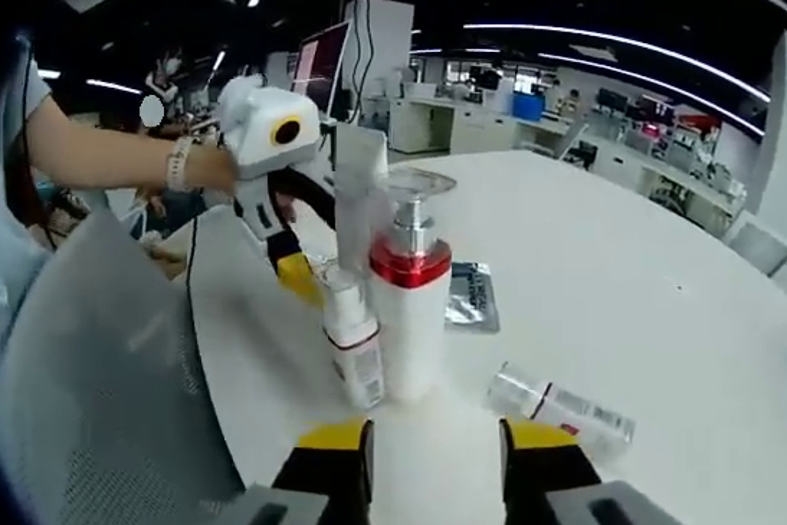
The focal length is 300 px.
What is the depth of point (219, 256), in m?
0.36
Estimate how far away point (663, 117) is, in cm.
306.0
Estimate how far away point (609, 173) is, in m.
1.91
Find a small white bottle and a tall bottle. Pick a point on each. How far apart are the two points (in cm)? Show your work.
Small white bottle: at (351, 328), depth ≈ 15.9 cm
Tall bottle: at (409, 261), depth ≈ 15.1 cm
Gap across the image ≈ 4.8 cm
Depth gap = 15.9 - 15.1 = 0.8 cm
Distance = √(gap across the image² + depth gap²) = √(4.8² + 0.8²) = 4.9 cm
